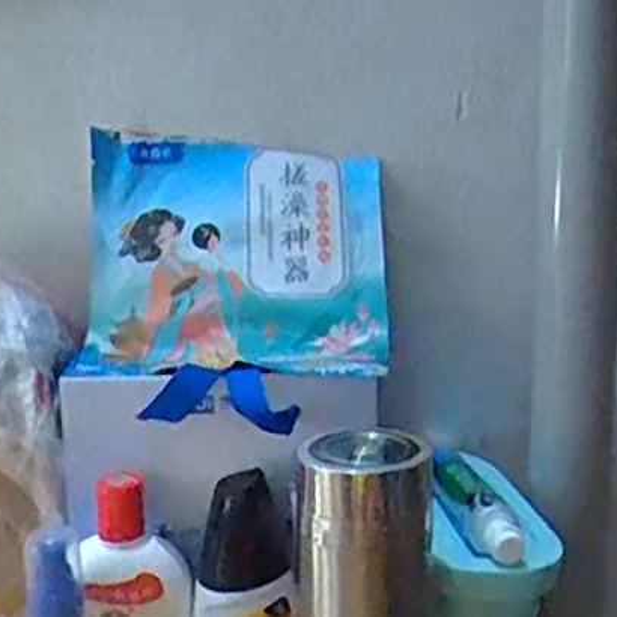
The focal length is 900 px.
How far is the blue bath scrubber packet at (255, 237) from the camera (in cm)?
55.0
